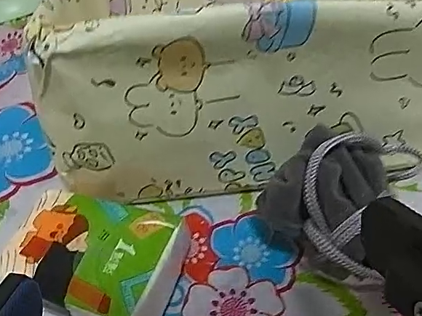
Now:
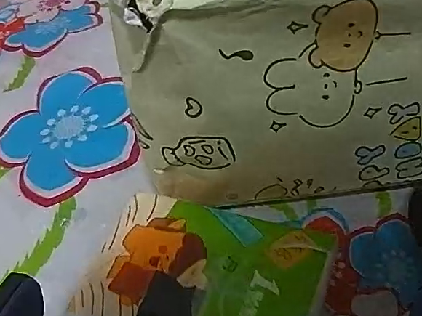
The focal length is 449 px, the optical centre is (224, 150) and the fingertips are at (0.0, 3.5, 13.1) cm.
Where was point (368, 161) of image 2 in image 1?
[223, 165]
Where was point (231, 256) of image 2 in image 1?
[105, 229]
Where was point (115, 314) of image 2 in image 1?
[21, 269]
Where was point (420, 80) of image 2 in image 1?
[252, 98]
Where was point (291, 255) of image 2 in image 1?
[147, 229]
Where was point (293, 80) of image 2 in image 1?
[147, 100]
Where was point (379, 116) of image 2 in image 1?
[222, 127]
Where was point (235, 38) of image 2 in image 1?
[100, 71]
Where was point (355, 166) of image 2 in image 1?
[213, 170]
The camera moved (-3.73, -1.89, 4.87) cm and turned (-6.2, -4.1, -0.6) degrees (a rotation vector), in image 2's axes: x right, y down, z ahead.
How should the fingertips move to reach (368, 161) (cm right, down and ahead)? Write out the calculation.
Match in image 1: (223, 165)
Lens distortion: small
With the camera's turn undone = (223, 165) rotated by (6.2, 4.1, 0.6) degrees = (255, 116)
Disparity in x = 255 - 368 = -113 px
Pixels from centre = 255 - 224 = 31 px
Depth = (focal length * move right - pixels from centre * move ahead) / disparity = (449 * (-3.73) - 31 * 4.87) / (-113) = (-1674.77 - 150.97) / (-113) = -1825.74 / (-113) = 16.2 cm
Right of the camera ~ 5.4 cm
Down from the camera ~ 0.4 cm
Offset = (right, down, depth) - fingertips = (5.4, 0.4, 16.2) - (0.0, 3.5, 13.1) = (5.4, -3.1, 3.1) cm
Between the fingers? no
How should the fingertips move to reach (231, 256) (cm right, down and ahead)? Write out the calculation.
Match in image 1: (105, 229)
Lens distortion: small
With the camera's turn undone = (105, 229) rotated by (6.2, 4.1, 0.6) degrees = (140, 178)
Disparity in x = 140 - 231 = -91 px
Pixels from centre = 140 - 224 = -84 px
Depth = (focal length * move right - pixels from centre * move ahead) / disparity = (449 * (-3.73) - (-84) * 4.87) / (-91) = (-1674.77 - (-409.08)) / (-91) = -1265.69 / (-91) = 13.9 cm
Right of the camera = (x - centre x) * depth / focal length = (231 - 224) * 13.9 / 449 = 0.2 cm
Down from the camera = (y - centre y) * depth / focal length = (256 - 150) * 13.9 / 449 = 3.3 cm
Offset = (right, down, depth) - fingertips = (0.2, 3.3, 13.9) - (0.0, 3.5, 13.1) = (0.2, -0.2, 0.8) cm
Between the fingers? maybe
